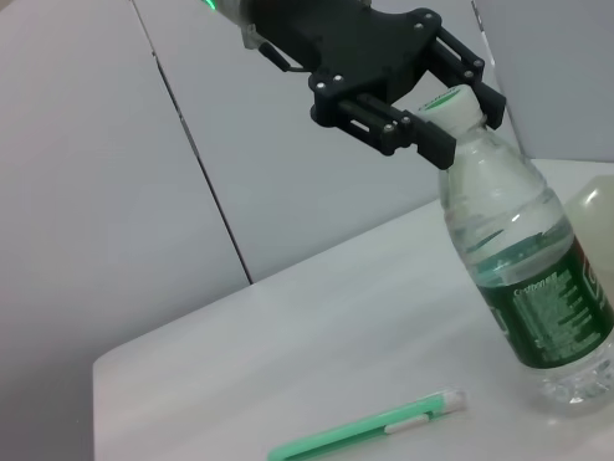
Input: How long is the bottle at its longest point (centimetres)?
Output: 18.5
Input: Check whether the bottle measures more than 4 cm from side to side. (yes/no)
Output: yes
Input: What's the range from the camera to the bottle (centimetres)?
Output: 38.8
